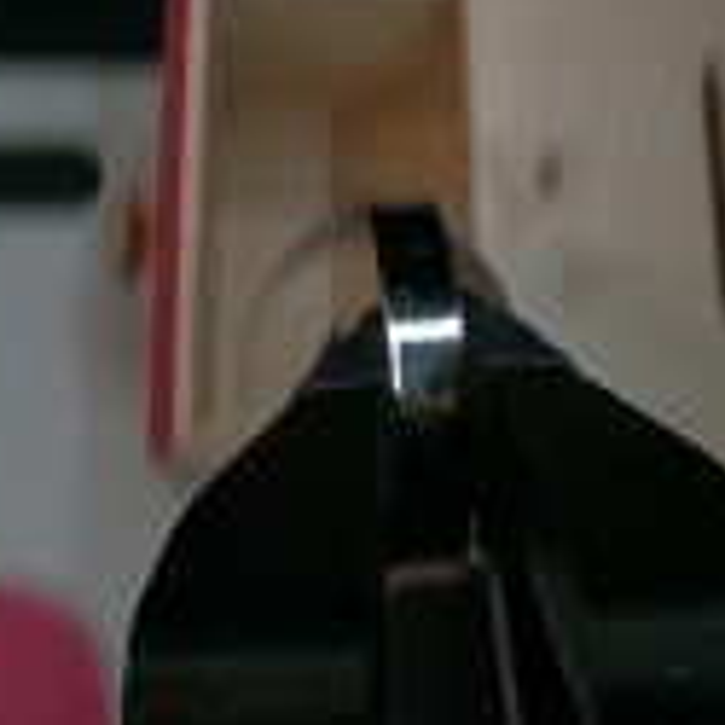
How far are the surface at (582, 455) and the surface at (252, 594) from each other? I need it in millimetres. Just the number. 37
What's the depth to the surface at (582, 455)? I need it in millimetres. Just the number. 94
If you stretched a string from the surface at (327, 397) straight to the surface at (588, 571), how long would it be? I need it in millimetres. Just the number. 39
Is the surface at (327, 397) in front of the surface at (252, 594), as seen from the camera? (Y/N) N.
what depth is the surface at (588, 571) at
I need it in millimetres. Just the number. 79
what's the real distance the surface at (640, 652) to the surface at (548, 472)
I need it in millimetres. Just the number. 21
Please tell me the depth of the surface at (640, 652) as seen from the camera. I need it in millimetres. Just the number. 73
